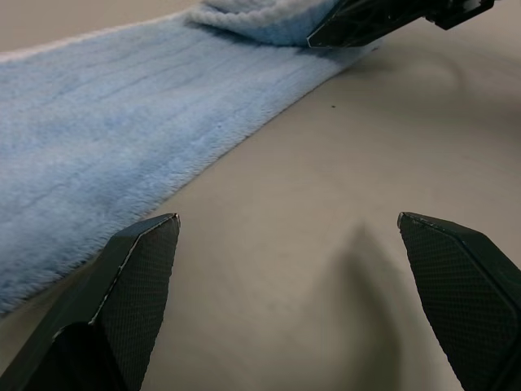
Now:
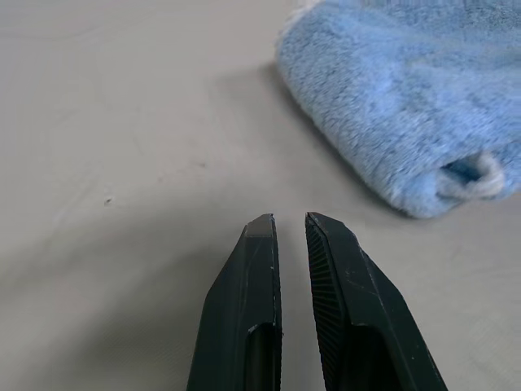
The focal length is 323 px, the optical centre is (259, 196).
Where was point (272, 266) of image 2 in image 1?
on the gripper
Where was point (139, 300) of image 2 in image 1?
out of view
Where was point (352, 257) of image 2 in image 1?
on the gripper
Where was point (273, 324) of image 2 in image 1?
on the gripper
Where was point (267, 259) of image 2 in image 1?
on the gripper
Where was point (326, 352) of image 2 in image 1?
on the gripper
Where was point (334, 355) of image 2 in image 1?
on the gripper
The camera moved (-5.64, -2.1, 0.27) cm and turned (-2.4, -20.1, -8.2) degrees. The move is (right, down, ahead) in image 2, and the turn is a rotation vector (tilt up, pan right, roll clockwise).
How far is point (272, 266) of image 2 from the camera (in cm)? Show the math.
Match in image 1: it moves with the camera, so can't triangulate
Estimated depth ≈ 6.9 cm
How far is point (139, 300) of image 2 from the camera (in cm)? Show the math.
Match in image 1: out of view, so can't triangulate
Estimated depth ≈ 10.3 cm
